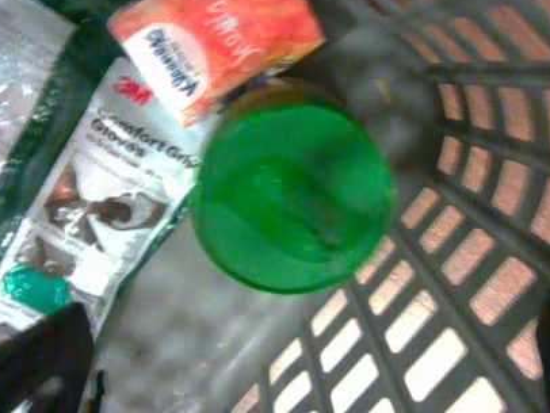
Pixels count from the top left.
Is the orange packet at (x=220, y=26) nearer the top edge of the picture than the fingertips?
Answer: Yes.
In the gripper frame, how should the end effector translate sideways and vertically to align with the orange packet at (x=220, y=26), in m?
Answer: Left 0.031 m, up 0.049 m.
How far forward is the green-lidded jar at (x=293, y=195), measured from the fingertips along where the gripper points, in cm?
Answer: 5.8 cm.
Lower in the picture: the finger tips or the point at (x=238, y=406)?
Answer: The point at (x=238, y=406).
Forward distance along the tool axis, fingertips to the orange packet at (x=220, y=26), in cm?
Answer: 9.7 cm.
